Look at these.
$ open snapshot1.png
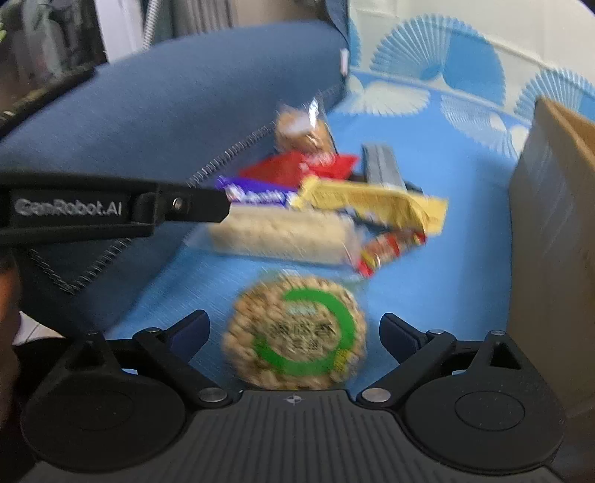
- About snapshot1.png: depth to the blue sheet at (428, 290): 18.7 cm
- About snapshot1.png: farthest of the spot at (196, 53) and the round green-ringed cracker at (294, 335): the spot at (196, 53)
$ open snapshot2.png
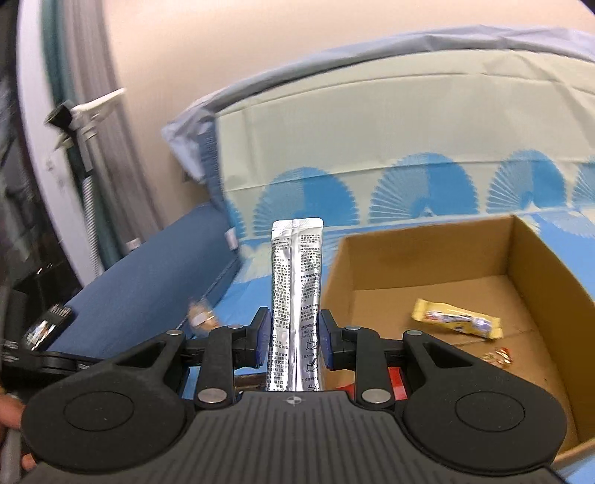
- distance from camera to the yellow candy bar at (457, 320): 28.3 cm
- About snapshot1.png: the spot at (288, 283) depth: 12.3 cm
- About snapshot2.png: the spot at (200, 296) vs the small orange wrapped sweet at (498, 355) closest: the small orange wrapped sweet at (498, 355)
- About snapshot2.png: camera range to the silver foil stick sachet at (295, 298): 12.8 cm
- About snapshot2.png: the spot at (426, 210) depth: 60.0 cm
